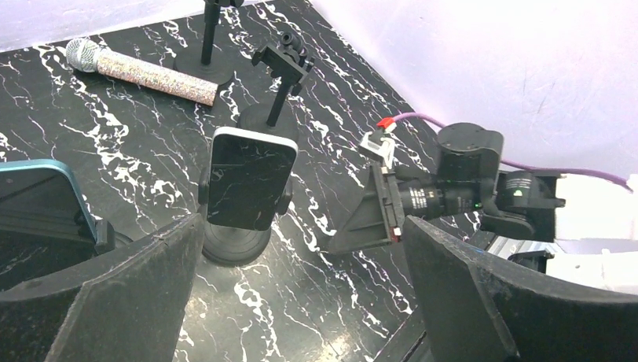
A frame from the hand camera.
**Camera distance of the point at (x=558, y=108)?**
25 inches

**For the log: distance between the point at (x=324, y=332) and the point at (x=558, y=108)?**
23 inches

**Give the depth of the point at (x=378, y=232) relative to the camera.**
17 inches

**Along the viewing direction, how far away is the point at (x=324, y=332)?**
19 inches

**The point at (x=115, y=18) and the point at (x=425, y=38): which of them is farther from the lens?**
the point at (x=425, y=38)

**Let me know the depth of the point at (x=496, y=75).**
27 inches

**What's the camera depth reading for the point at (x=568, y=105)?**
25 inches

